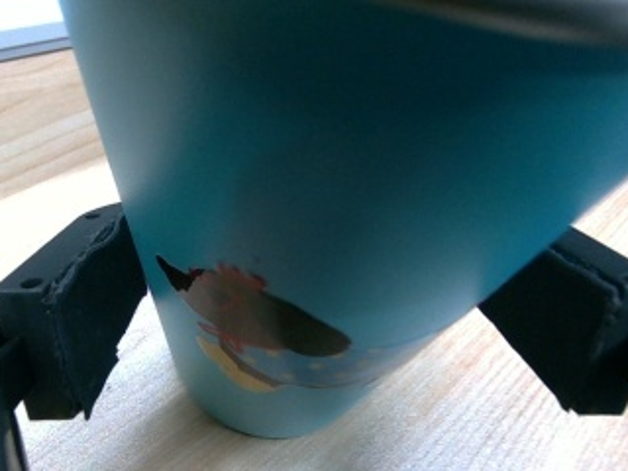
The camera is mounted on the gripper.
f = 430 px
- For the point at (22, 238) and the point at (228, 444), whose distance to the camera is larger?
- The point at (22, 238)
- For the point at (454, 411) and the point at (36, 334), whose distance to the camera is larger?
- The point at (454, 411)
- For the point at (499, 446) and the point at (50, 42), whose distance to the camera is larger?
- The point at (50, 42)
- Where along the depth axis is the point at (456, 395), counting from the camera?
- Roughly 13.4 cm
